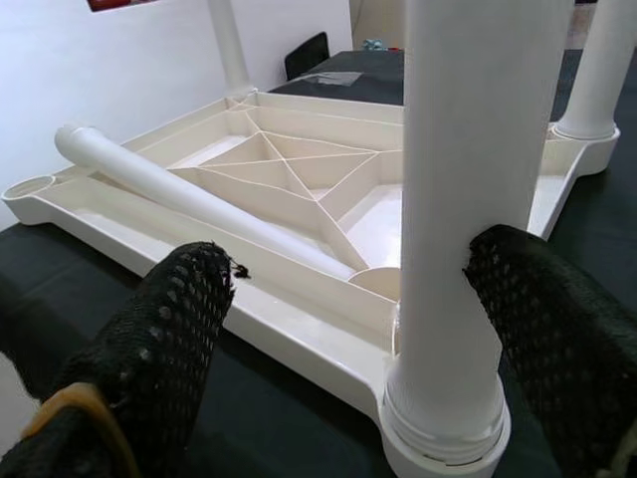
Q1. Determine whether the point at column 148, row 137 is located at a distance greater than 20 centimeters from the camera. (yes/no)
A1. yes

Q2. In three-dimensional space, how far apart are the point at column 576, row 296 and the point at column 175, row 294? Answer in a sentence.
A2. From the point at column 576, row 296 to the point at column 175, row 294 it is 6.8 centimeters.

Q3. The point at column 201, row 341 and the point at column 338, row 196: how much farther off is the second one? Answer in a sentence.
A3. Behind the point at column 201, row 341, at a greater camera distance, sits the point at column 338, row 196, by 22.0 centimeters.

